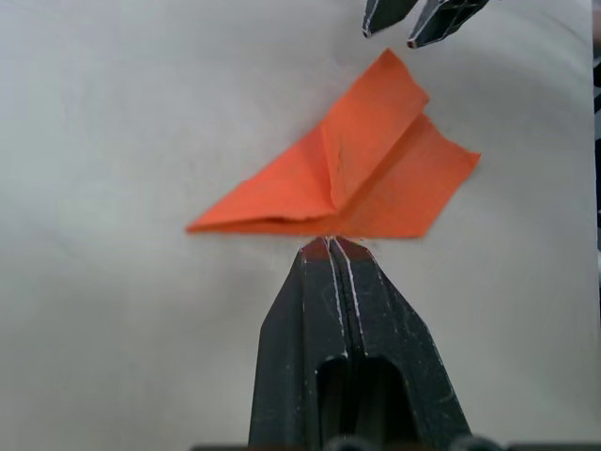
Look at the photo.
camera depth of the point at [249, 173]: 16 cm
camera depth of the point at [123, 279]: 13 cm
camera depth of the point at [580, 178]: 22 cm
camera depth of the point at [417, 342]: 6 cm
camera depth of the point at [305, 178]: 17 cm
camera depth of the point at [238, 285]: 14 cm
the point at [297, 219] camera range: 16 cm
